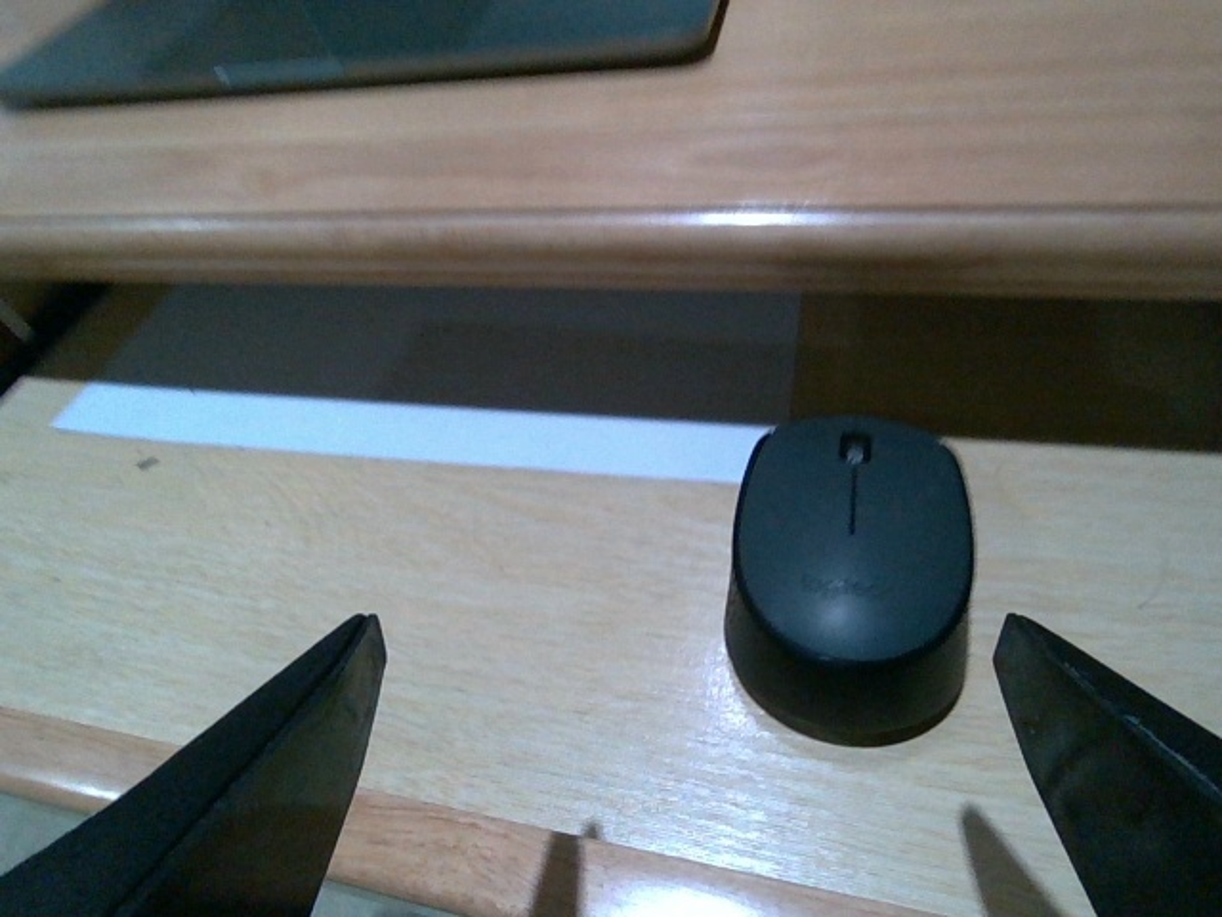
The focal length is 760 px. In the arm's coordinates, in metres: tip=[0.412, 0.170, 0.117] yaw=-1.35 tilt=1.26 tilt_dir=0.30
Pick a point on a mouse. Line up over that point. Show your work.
Mouse: pixel (854, 549)
Where the gripper would land: (741, 839)
Offset right in the picture ≈ 0.035 m
Offset up in the picture ≈ 0.056 m
Picture right, in the arm's axes = (cos(yaw), sin(yaw)) = (cos(-1.35), sin(-1.35)) = (0.219, -0.976)
Picture up, in the arm's axes = (-sin(yaw), cos(yaw)) = (0.976, 0.219)
Move = offset right · picture right + offset up · picture up = 0.035 · (0.219, -0.976) + 0.056 · (0.976, 0.219) = (0.062, -0.022) m
Goal = tip + move = (0.412, 0.170) + (0.062, -0.022) = (0.474, 0.148) m
Length of the move = √(0.062² + (-0.022)²) = 0.066 m
Lined up already (within 0.02 m)? 0.066 ≥ 0.02, so no
